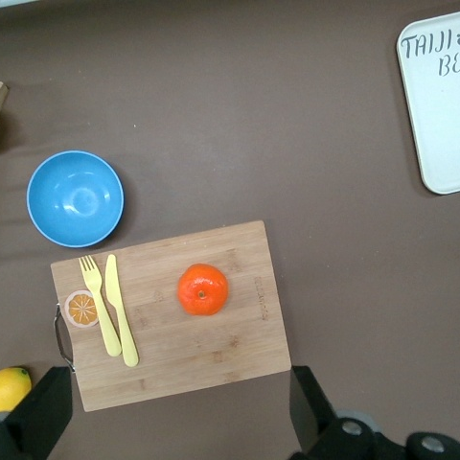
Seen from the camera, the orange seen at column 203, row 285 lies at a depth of 0.506 m.
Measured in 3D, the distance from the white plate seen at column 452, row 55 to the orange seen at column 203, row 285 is 0.520 m.
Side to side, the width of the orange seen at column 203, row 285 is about 0.071 m.
